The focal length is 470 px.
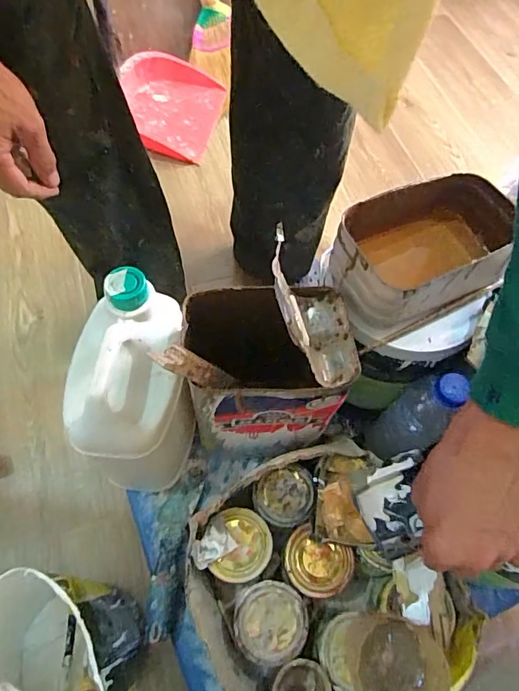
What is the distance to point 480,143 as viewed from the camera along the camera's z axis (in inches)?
45.03

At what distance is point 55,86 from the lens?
437 mm

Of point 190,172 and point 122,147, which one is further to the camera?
point 190,172

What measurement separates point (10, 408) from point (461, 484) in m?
0.709

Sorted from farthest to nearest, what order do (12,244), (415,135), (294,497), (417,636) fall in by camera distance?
1. (415,135)
2. (12,244)
3. (294,497)
4. (417,636)

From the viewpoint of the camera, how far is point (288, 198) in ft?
2.458

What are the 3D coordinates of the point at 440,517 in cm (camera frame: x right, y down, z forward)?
(12.3, 11.7, 31.8)

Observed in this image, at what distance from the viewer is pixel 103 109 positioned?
537 mm

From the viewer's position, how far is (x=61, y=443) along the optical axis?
29.33 inches

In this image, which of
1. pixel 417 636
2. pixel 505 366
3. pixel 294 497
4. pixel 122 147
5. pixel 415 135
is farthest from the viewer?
pixel 415 135

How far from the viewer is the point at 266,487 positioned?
513 millimetres

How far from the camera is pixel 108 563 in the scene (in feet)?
2.205

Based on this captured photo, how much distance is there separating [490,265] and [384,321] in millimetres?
129

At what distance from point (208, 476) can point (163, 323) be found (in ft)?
0.728

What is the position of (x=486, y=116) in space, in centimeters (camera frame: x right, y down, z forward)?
(58.4, -59.1, 120.6)

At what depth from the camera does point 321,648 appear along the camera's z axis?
443 millimetres

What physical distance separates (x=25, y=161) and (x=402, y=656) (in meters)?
0.571

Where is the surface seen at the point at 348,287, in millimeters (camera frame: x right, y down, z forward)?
(87, -57, 458)

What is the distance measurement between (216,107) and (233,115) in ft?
1.591

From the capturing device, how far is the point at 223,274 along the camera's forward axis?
3.191ft

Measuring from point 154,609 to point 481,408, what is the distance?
0.399 meters

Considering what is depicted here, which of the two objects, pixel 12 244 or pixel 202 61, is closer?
pixel 12 244

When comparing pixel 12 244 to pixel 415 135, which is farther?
pixel 415 135
